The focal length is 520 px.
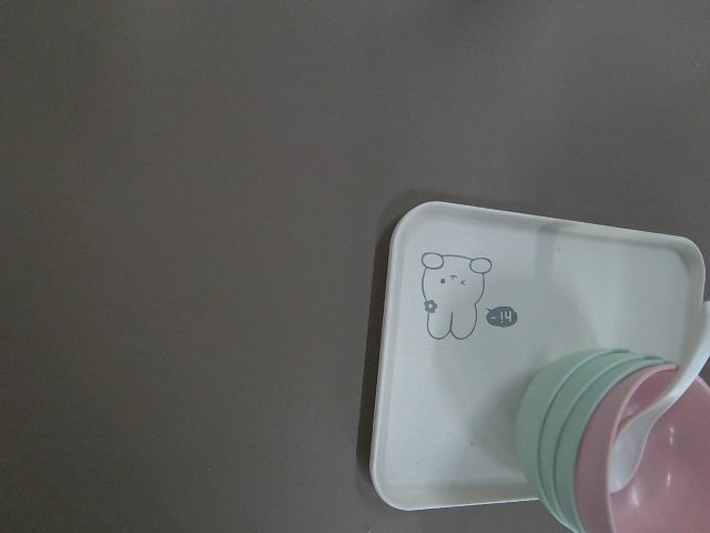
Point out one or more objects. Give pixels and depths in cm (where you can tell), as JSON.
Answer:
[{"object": "spoon", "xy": [692, 373]}, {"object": "tray", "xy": [444, 444], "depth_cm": 38.9}]

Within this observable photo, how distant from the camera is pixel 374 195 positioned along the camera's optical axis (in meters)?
0.36

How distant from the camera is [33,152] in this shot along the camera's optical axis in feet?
0.95

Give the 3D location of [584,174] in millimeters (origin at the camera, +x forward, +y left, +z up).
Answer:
(423, -187, 78)

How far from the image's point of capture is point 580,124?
0.42 metres

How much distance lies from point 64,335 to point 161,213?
3.53 inches

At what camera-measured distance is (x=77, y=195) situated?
0.30 meters

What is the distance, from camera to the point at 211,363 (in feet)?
1.08

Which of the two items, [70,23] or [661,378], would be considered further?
[661,378]

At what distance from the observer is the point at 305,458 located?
1.159 feet

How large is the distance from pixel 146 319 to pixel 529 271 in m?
0.28

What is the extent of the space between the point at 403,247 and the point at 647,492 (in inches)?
9.86

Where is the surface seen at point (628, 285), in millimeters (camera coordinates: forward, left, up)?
(444, -235, -14)

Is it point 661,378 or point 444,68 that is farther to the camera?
point 444,68

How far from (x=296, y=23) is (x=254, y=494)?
311 millimetres

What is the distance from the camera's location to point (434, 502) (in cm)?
38.2

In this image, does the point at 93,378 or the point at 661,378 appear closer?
the point at 93,378

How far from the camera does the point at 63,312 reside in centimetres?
29.9
